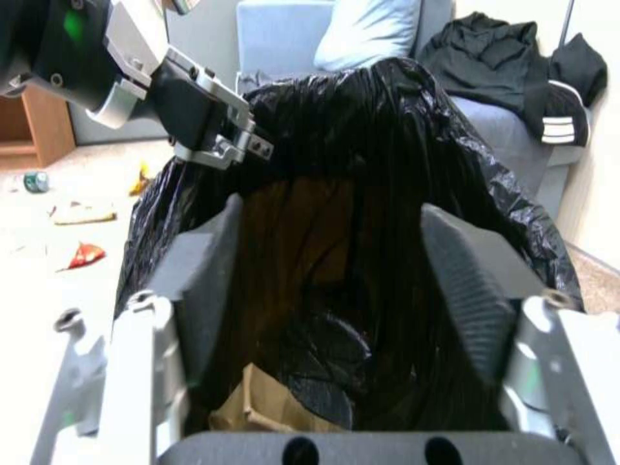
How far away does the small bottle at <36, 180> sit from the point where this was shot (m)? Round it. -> Estimated at 1.19 m.
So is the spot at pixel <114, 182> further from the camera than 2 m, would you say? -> No.
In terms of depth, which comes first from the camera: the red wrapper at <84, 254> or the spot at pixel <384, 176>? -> The spot at pixel <384, 176> sits closer.
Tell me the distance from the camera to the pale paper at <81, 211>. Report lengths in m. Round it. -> About 1.04 m.
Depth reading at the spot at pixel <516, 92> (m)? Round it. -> About 0.72 m from the camera.
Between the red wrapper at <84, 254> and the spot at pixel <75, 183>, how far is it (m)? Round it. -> It comes to 0.63 m.
